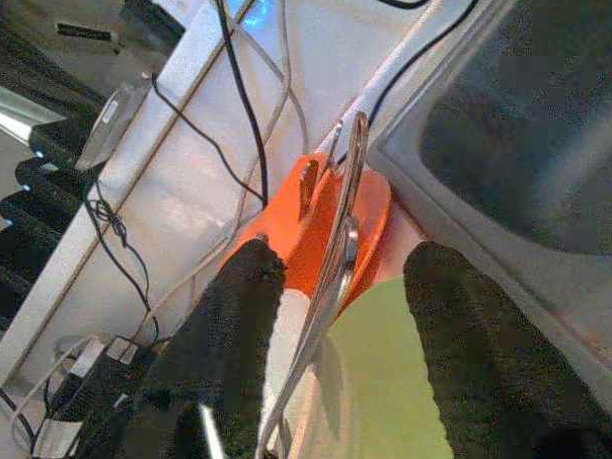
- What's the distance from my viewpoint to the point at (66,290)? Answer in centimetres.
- roughly 59.0 cm
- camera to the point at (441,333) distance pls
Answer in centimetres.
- roughly 7.8 cm
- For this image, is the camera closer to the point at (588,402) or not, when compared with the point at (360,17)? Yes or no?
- yes
